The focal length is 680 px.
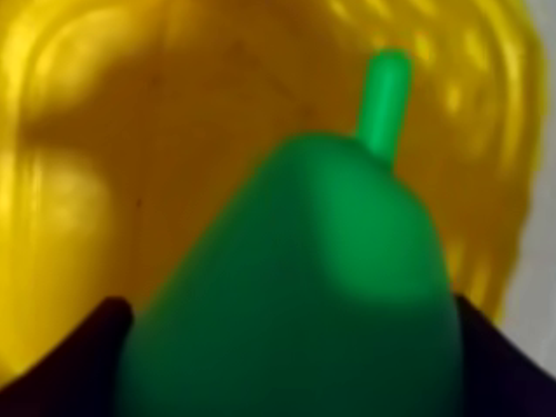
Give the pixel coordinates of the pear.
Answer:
[297,318]

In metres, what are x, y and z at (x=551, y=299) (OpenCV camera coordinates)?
(0.134, 0.046, 0.313)

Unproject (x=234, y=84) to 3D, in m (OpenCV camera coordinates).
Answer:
(-0.016, -0.045, 0.242)

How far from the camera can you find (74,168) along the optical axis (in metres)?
0.241

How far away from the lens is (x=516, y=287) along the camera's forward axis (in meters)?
0.306

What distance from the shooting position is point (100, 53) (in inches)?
9.09

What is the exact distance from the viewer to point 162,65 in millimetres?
237

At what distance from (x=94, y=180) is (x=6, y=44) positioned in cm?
6.0

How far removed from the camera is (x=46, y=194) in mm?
241

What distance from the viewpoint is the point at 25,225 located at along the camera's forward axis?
9.53 inches

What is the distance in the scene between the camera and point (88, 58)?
0.756 feet

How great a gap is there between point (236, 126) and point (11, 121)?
8.3cm

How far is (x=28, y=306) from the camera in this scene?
0.823ft
